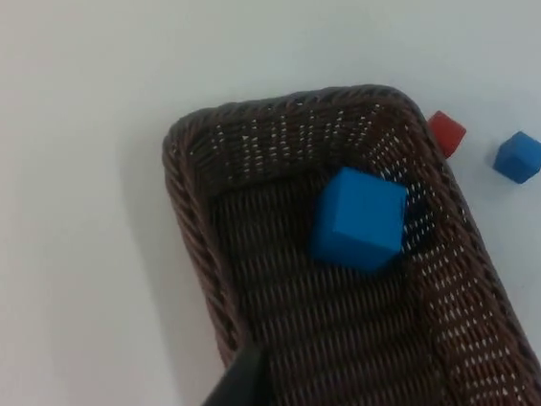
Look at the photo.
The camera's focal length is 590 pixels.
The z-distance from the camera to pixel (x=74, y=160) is four hundred twenty-two millimetres.
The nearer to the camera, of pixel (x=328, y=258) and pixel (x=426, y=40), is pixel (x=328, y=258).
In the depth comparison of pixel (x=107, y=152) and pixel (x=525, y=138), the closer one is pixel (x=107, y=152).
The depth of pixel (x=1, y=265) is three hundred eighty-two millimetres.
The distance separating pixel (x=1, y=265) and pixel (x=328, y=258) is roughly two hundred fifteen millimetres.
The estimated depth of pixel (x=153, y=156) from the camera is four hundred thirty-nine millimetres.
